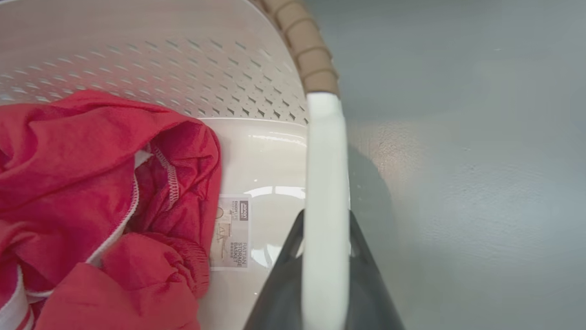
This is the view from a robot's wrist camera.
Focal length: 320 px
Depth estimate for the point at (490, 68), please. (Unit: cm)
roughly 20.3 centimeters

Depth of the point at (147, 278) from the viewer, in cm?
roughly 18.4 centimeters

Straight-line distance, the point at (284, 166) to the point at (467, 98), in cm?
roughly 13.4 centimeters

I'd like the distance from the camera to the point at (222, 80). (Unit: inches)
roughly 8.0 inches

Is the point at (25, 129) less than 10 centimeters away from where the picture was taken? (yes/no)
no

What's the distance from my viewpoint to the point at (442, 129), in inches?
roughly 8.2 inches

